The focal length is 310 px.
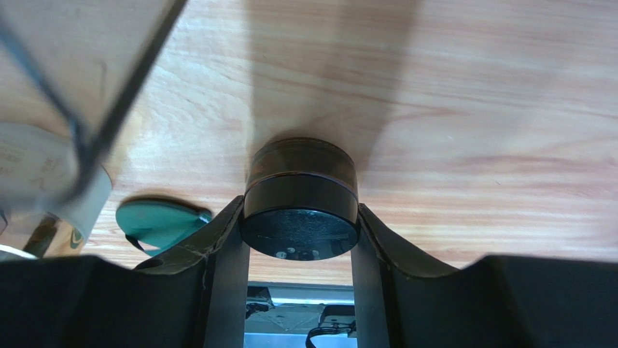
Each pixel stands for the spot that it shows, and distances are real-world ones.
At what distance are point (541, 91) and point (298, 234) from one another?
0.333 ft

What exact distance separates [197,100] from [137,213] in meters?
0.086

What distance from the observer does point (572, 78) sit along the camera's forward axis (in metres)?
0.105

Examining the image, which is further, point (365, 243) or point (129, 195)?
point (129, 195)

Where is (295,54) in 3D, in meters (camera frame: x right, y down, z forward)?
(-0.003, -0.038, 0.099)

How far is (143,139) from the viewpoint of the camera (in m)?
0.129

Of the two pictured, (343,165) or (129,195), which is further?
(129,195)

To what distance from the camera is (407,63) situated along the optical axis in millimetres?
101

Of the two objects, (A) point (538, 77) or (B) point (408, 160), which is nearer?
(A) point (538, 77)

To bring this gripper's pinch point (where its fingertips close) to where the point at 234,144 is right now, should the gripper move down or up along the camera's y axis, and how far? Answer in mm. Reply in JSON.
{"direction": "up", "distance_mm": 29}

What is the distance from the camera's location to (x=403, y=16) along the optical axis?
90mm

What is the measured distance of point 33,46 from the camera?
97 mm

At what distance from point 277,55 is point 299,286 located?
21.7 centimetres

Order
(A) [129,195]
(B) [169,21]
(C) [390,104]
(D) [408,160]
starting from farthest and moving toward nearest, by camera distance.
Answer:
(A) [129,195] → (D) [408,160] → (C) [390,104] → (B) [169,21]

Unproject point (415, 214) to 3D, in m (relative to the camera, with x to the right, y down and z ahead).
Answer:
(0.062, 0.023, 0.173)

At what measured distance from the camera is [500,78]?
10.5 centimetres

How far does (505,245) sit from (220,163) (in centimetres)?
18.8

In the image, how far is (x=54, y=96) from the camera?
0.112 m

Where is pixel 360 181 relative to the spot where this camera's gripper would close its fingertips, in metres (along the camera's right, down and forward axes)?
(0.027, -0.013, 0.000)

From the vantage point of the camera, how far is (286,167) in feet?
0.388

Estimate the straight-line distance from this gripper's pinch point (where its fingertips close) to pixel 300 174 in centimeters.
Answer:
3.7

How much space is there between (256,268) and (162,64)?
0.568 feet

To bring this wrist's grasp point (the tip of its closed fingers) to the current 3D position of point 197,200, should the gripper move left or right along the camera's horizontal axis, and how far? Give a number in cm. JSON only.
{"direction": "left", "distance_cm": 5.6}

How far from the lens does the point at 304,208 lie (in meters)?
0.108

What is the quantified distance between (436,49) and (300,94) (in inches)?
1.83

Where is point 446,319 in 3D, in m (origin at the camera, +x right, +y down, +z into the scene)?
(0.023, 0.024, 0.051)

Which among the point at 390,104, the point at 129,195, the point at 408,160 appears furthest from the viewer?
the point at 129,195
